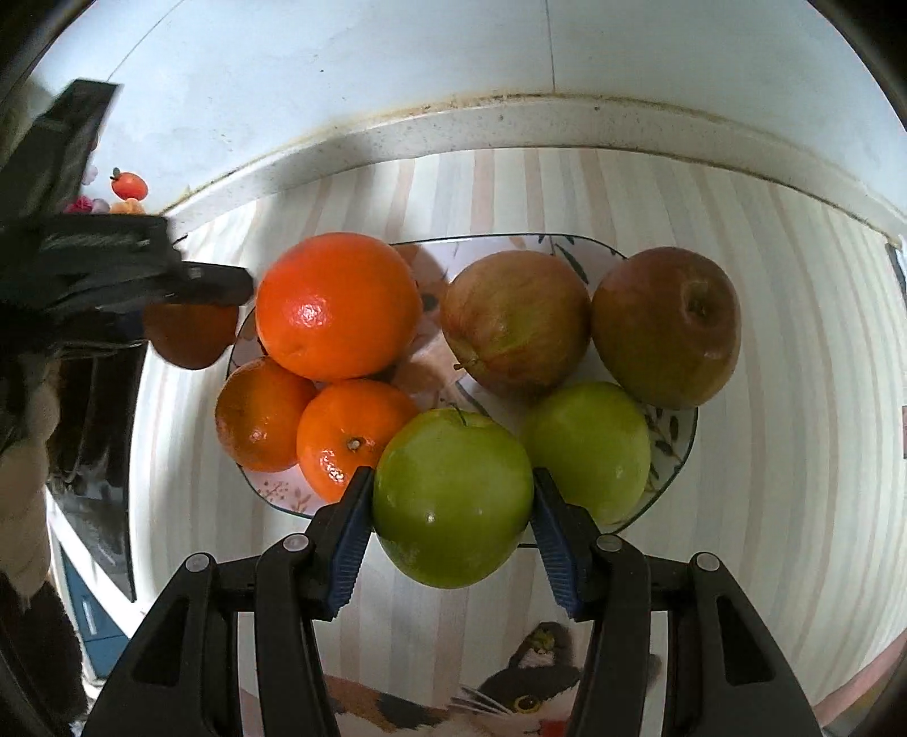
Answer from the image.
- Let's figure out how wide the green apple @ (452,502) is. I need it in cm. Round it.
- approx. 5 cm
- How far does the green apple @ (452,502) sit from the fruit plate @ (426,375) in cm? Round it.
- approx. 11 cm
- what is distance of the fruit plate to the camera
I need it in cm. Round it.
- approx. 19 cm
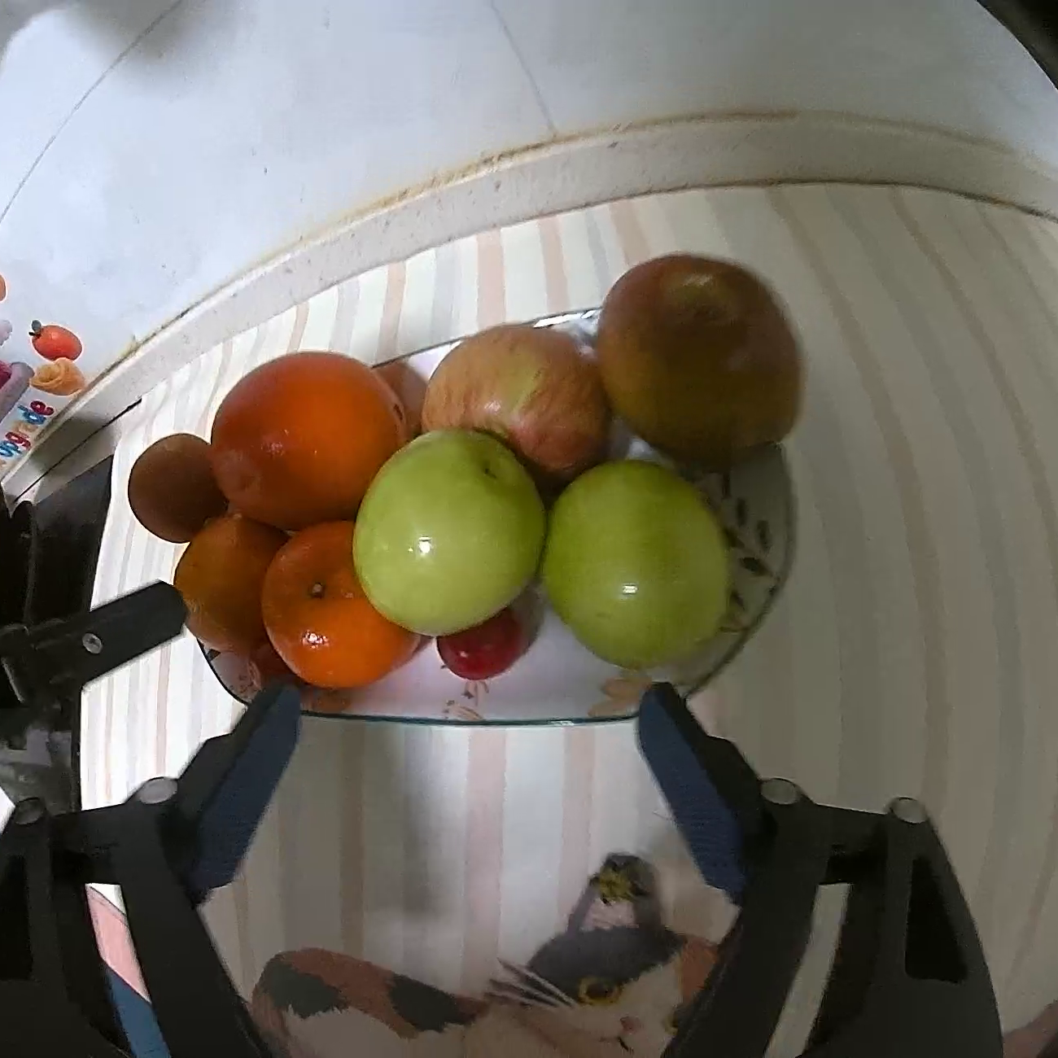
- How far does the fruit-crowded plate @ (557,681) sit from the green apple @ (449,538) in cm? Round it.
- approx. 7 cm
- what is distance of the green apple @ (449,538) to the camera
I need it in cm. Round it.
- approx. 13 cm
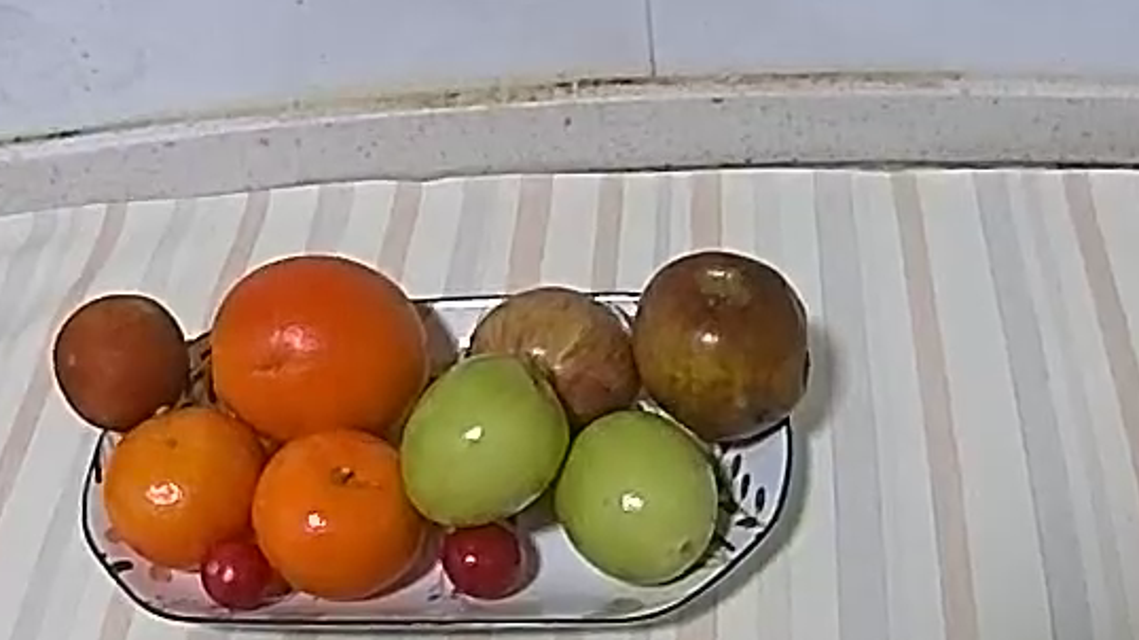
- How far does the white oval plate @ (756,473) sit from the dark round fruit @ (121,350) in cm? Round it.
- approx. 25 cm
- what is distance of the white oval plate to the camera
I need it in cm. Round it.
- approx. 48 cm
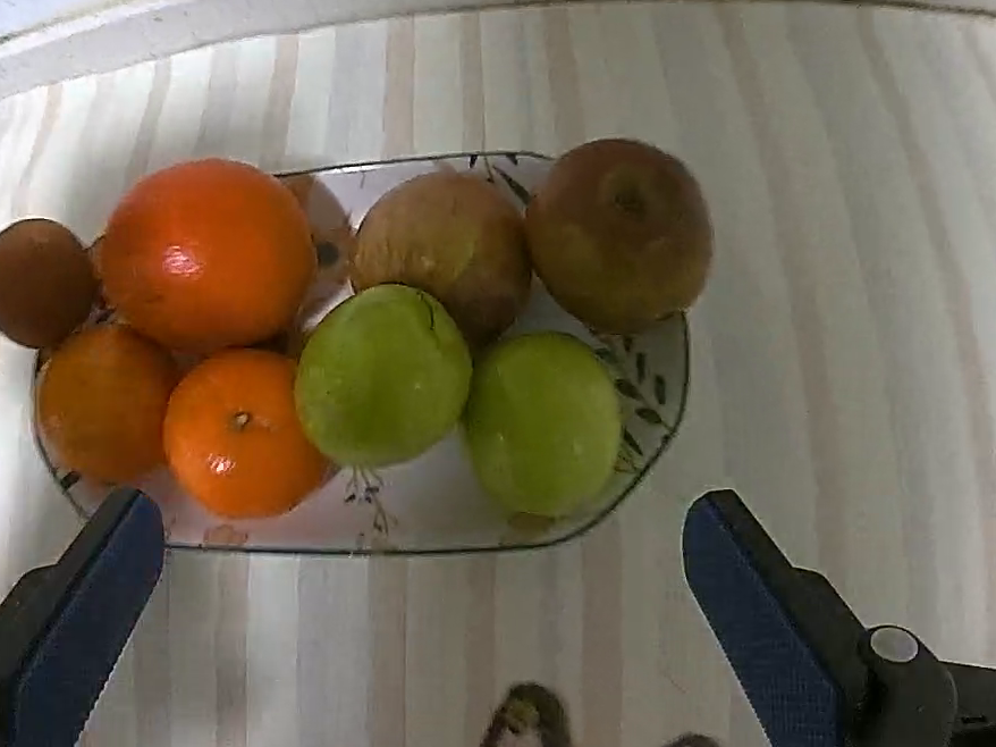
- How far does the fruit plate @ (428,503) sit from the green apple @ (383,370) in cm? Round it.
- approx. 7 cm
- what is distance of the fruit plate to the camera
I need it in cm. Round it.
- approx. 25 cm
